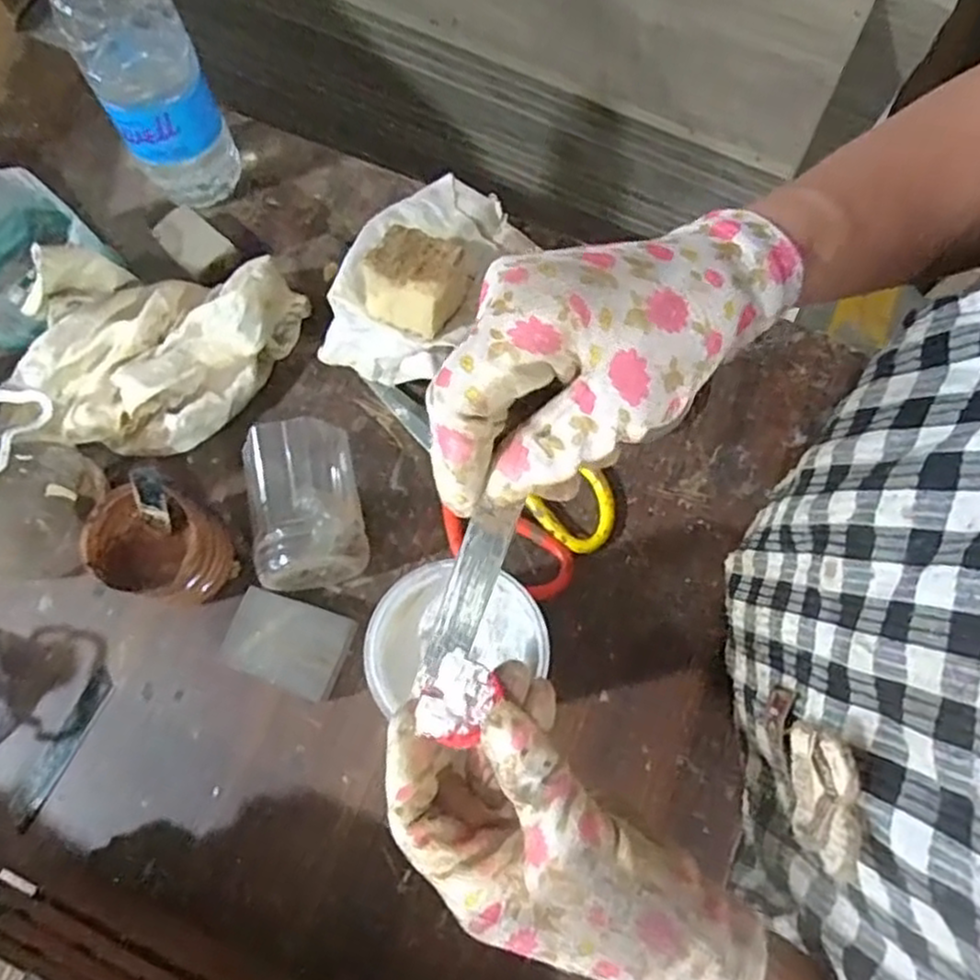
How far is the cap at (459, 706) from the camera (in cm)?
28.1
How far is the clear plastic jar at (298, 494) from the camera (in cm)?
46.3
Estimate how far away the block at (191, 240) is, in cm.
52.1
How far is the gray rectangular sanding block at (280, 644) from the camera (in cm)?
45.7
